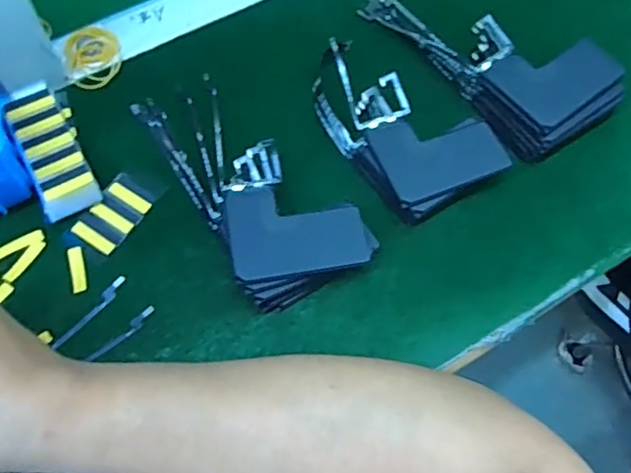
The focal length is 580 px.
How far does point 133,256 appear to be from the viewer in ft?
1.139

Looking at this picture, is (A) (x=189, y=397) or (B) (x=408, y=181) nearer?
(A) (x=189, y=397)

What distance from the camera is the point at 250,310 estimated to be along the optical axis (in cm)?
33.7

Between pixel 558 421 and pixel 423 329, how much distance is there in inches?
36.91

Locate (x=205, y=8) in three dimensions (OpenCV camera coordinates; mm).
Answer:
(-83, -172, 431)

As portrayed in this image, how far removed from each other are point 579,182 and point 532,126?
57 mm

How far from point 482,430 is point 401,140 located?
0.182 metres

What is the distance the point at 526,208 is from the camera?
0.380 m

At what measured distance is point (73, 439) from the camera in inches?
8.88

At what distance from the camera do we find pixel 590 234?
37.2 cm

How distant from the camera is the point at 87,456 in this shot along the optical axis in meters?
0.227

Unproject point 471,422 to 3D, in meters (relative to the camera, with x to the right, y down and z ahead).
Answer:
(0.070, 0.084, 0.261)

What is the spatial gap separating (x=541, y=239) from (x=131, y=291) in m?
0.257

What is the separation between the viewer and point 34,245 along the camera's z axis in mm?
346

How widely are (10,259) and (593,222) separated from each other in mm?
365

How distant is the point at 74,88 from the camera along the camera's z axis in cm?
39.5

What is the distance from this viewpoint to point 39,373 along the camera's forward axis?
229 mm

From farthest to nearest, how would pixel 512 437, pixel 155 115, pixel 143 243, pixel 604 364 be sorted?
pixel 604 364
pixel 155 115
pixel 143 243
pixel 512 437

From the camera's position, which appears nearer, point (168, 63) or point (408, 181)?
point (408, 181)

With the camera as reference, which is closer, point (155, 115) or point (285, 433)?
point (285, 433)

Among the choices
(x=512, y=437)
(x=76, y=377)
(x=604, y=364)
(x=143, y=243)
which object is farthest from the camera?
(x=604, y=364)

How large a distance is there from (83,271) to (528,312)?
0.266m

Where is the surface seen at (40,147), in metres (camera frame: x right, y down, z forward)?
(-0.175, -0.056, 0.361)
